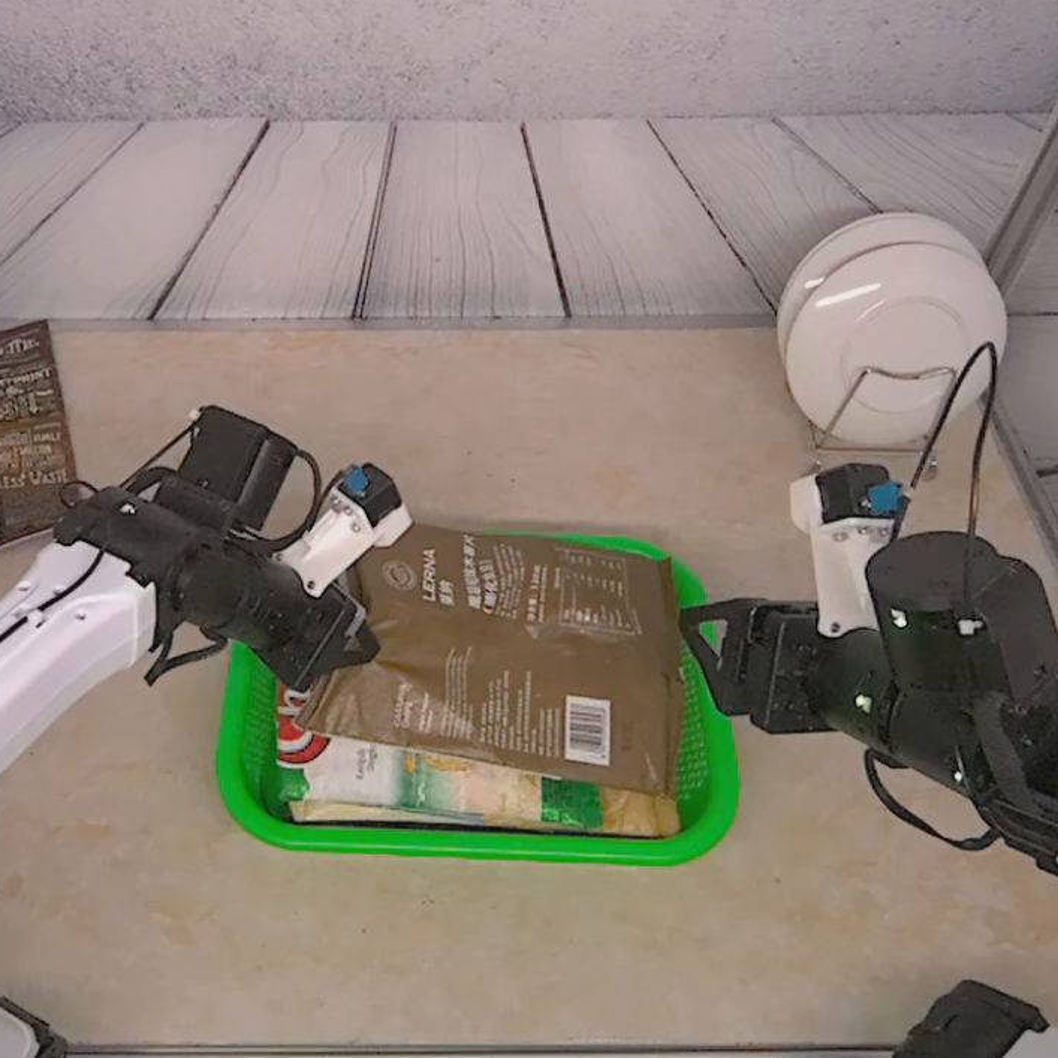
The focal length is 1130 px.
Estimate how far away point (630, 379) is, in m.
1.194
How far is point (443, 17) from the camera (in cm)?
99.6
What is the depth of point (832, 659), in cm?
59.4
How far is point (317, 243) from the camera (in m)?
1.192
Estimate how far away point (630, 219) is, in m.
1.162
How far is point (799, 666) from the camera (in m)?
0.605
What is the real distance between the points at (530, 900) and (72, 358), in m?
0.712
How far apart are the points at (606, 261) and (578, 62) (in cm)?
24.3
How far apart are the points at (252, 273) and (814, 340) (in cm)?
57.2
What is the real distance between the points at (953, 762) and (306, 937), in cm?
50.1
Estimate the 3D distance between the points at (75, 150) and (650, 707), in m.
0.734
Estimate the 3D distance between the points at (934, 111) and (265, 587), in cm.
80.5
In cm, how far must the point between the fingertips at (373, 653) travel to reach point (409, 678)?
3.1
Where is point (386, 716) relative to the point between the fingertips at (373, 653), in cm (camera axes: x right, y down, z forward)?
1.0, 4.4, -0.4
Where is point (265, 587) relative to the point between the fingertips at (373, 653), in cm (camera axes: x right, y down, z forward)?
-6.7, -6.5, -10.9
